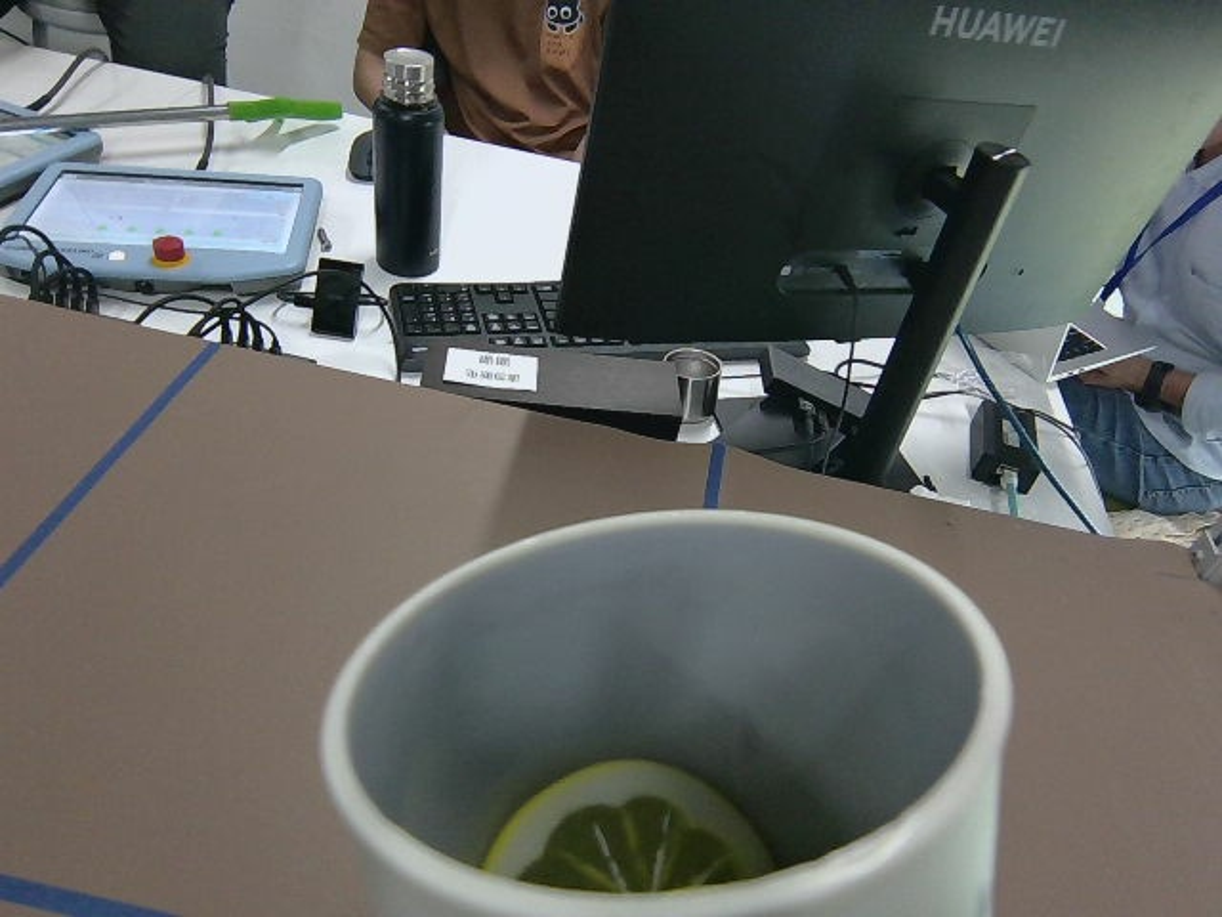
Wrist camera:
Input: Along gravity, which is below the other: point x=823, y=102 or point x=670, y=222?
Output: Point x=670, y=222
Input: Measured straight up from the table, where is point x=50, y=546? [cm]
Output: 0 centimetres
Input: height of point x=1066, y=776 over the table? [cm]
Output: 0 centimetres
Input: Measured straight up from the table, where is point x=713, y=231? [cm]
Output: 13 centimetres
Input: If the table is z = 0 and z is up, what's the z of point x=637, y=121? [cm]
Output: 21 centimetres
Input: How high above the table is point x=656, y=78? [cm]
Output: 24 centimetres
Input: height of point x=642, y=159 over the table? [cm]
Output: 19 centimetres
